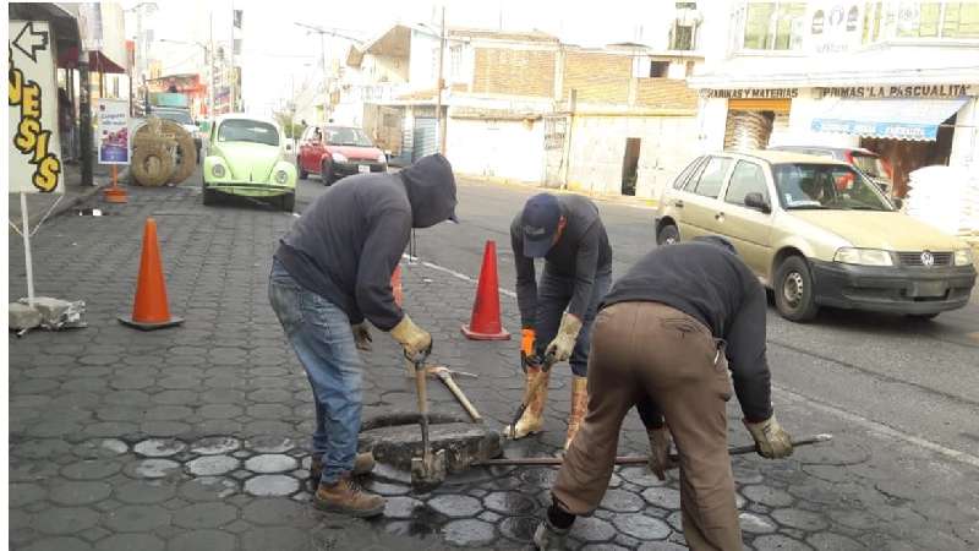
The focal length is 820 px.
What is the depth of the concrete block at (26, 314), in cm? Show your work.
Endpoints: (8, 317), (41, 317)
Real span ≈ 23.2 cm
Apparent span = 41 − 8 = 33 px
Depth = focal length × real span / apparent span = 820 × 23.2 / 33 = 576.5 cm
